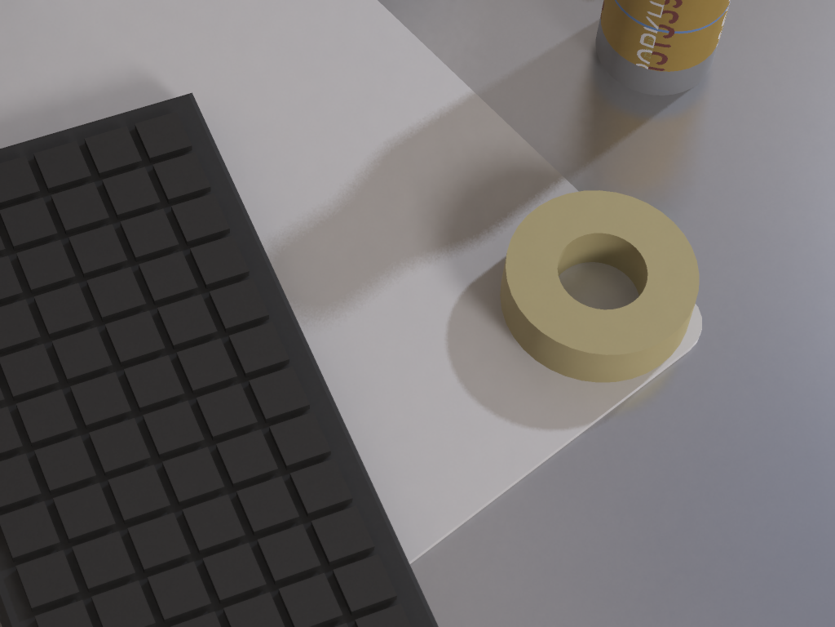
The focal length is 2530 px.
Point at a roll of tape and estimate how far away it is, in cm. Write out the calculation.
Position in the image: (580, 326)
Edges: (506, 261), (691, 311)
Apparent size = sqrt((691 - 506)^2 + (311 - 261)^2) = 192 px
Actual size: about 6.7 cm
Distance = focal length * actual size / apparent size = 2530 * 6.7 / 192 = 88.3 cm
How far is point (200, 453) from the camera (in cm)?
84.3
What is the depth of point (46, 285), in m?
0.873
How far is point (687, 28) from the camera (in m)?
0.926
